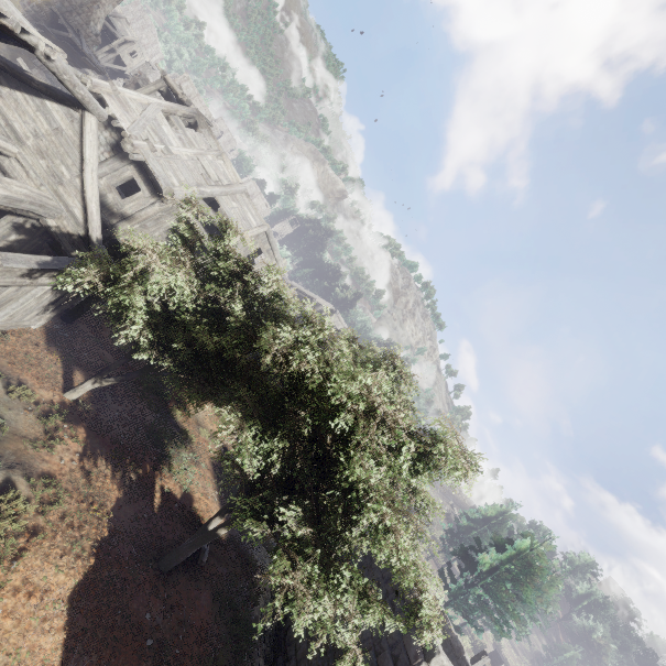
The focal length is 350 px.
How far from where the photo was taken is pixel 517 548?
23.2 metres

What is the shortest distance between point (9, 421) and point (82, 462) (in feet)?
6.52

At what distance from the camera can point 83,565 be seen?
7619 millimetres

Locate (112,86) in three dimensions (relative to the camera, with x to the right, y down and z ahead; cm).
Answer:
(-892, -1000, 1435)

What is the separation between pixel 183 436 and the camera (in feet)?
49.3

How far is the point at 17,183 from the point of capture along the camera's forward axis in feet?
33.0

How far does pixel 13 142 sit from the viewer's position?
1130 cm

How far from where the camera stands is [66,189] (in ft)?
38.4

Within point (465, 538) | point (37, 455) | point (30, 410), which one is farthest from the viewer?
point (465, 538)

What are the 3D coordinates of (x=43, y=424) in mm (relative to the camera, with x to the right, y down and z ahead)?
(-7869, 2478, 9705)

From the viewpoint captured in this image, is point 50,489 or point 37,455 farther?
point 37,455

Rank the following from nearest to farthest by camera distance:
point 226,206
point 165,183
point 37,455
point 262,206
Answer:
point 37,455 → point 165,183 → point 226,206 → point 262,206

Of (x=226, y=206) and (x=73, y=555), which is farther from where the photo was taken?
(x=226, y=206)

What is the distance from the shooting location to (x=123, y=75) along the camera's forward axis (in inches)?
1927

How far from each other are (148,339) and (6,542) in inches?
192

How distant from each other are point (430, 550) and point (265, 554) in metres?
40.1

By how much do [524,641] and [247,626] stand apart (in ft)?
245

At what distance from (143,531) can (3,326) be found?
7.64 meters

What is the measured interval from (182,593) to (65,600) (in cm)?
313

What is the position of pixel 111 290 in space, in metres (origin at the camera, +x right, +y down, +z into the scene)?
(-5.39, -1.05, 8.66)

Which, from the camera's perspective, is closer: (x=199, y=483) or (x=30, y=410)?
(x=30, y=410)

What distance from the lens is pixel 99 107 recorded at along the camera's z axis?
454 inches

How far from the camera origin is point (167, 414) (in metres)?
16.0
